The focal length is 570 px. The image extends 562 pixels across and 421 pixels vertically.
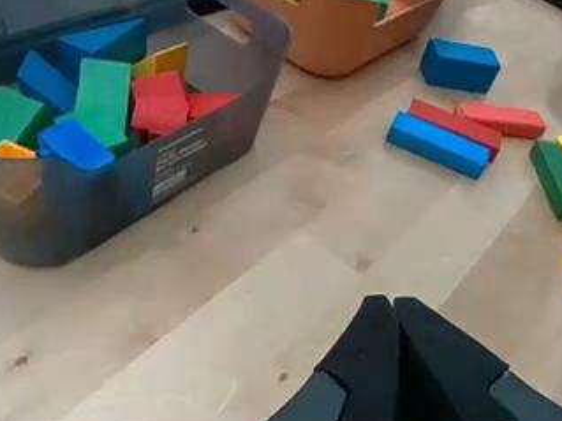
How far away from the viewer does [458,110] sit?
0.459m

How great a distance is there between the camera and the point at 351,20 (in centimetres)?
41.5

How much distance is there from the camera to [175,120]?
1.144ft

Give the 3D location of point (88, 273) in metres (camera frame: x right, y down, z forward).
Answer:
(-0.097, 0.033, 0.300)

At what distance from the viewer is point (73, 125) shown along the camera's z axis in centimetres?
28.6

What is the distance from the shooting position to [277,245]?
0.336 metres

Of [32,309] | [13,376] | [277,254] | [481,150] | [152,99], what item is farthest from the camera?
[481,150]

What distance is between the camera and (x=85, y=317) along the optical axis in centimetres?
28.2

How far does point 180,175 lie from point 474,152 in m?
0.217

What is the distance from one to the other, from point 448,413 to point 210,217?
0.932 ft

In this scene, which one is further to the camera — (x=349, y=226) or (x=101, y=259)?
(x=349, y=226)

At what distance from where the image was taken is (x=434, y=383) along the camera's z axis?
7.0cm

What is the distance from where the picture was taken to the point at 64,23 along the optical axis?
1.246ft

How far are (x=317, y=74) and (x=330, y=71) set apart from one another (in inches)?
0.41

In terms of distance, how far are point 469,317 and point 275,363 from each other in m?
0.121

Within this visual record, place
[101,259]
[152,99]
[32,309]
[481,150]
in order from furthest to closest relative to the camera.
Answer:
1. [481,150]
2. [152,99]
3. [101,259]
4. [32,309]

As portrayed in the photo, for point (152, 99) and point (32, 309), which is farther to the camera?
point (152, 99)

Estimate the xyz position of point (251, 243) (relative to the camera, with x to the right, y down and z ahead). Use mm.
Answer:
(-16, 20, 333)

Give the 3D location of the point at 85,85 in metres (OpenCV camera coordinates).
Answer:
(-0.116, -0.075, 0.355)

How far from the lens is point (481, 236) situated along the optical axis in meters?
0.374

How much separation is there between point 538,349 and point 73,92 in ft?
1.068

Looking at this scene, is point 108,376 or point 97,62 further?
point 97,62

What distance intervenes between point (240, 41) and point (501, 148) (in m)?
0.224
